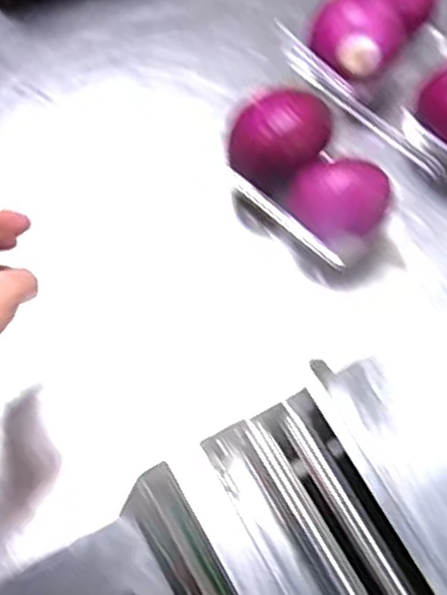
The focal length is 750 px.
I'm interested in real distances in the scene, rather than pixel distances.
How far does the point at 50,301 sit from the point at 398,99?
1.122 feet

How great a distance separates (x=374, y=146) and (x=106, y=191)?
233 millimetres

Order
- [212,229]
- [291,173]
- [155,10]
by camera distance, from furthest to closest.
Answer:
1. [155,10]
2. [212,229]
3. [291,173]

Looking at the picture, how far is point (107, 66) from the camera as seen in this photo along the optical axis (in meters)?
0.731

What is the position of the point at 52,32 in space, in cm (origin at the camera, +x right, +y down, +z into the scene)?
(-15.7, -24.3, 74.2)

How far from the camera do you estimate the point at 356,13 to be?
2.198ft

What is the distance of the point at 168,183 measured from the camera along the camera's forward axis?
26.89 inches

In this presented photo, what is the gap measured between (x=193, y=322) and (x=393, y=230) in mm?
184

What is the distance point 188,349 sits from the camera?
0.622 meters

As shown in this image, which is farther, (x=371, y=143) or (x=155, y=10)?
(x=155, y=10)

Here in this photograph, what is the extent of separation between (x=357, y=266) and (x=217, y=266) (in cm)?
11.8

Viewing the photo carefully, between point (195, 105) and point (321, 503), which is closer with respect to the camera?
point (321, 503)

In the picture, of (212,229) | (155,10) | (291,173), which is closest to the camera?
(291,173)

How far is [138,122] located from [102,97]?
0.136 feet

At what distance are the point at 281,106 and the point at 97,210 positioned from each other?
184 millimetres

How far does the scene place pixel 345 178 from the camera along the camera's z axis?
575 millimetres

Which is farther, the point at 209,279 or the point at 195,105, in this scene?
the point at 195,105

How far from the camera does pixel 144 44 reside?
2.425 ft

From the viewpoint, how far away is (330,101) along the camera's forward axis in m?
0.666

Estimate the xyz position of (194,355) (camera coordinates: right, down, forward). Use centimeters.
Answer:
(-2.4, 4.8, 62.0)

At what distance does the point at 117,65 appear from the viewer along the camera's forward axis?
28.81 inches

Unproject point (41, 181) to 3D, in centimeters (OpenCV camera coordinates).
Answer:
(-15.5, -9.7, 67.0)

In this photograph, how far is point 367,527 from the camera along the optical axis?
0.375 m
